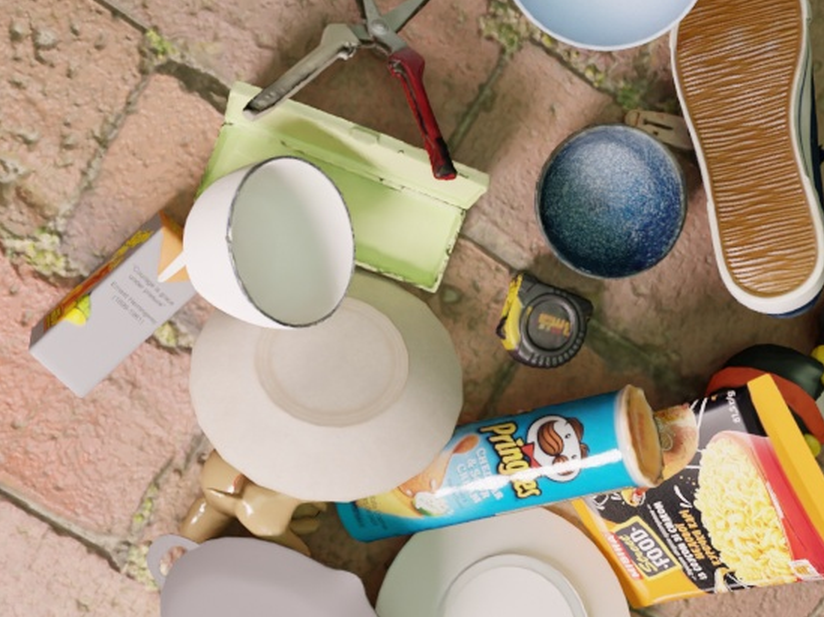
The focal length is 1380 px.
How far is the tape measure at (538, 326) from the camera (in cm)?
103.2
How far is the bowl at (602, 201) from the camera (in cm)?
101.9
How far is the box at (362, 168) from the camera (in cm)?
97.7
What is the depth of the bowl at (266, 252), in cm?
91.8
